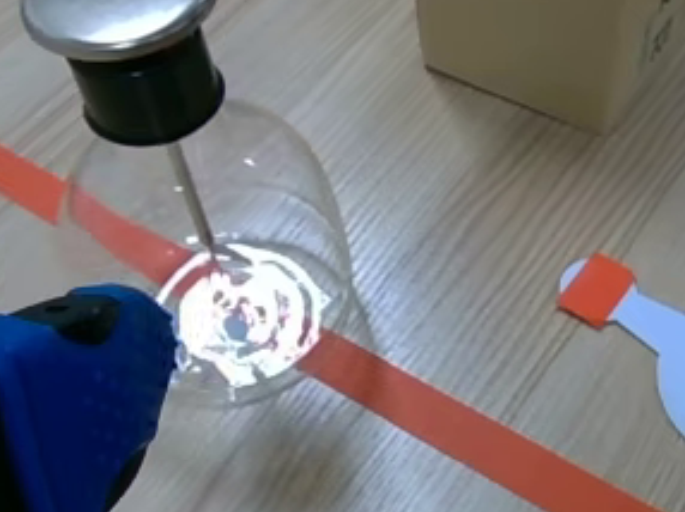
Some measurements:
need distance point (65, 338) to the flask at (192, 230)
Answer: 8.1 in
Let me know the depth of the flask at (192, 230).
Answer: 11.8 in
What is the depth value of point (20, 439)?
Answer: 3.6 in
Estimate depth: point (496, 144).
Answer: 16.3 in
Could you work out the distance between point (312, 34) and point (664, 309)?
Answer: 8.8 in
